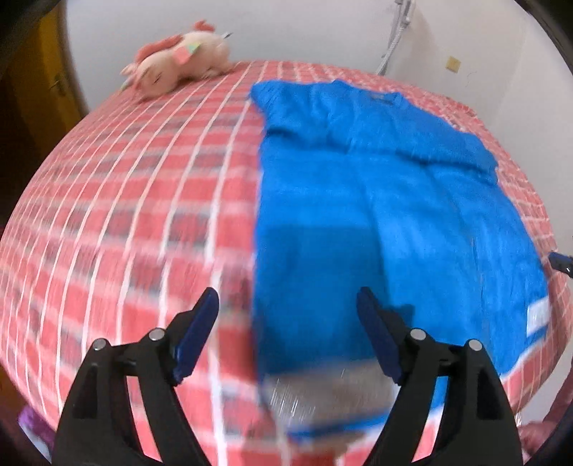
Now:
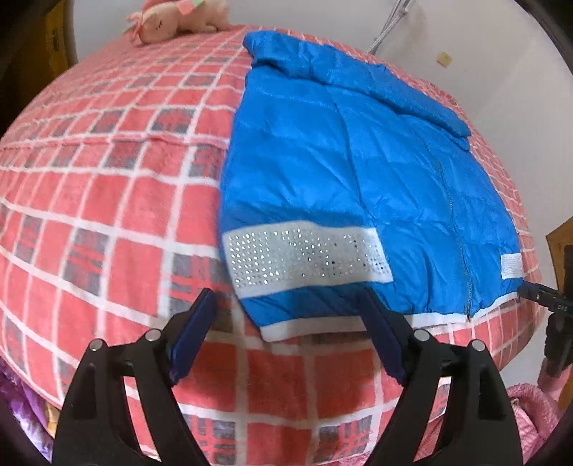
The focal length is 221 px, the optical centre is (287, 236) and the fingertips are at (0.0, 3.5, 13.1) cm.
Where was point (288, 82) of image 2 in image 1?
[305, 154]
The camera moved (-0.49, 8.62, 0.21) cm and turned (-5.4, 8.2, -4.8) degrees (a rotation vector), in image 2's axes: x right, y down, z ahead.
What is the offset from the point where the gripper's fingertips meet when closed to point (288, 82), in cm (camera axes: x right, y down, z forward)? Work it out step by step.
Match in image 1: (305, 154)
Lens distortion: too large to triangulate
Depth ≈ 23.0 cm
Right of the camera ≈ 0.2 cm
Down from the camera ≈ -19.6 cm
Offset = (right, down, depth) - fingertips = (0.2, -19.6, 23.0) - (0.0, 3.5, 13.1) = (0.2, -23.1, 9.9) cm
Would closing now pinch that exact spot? no
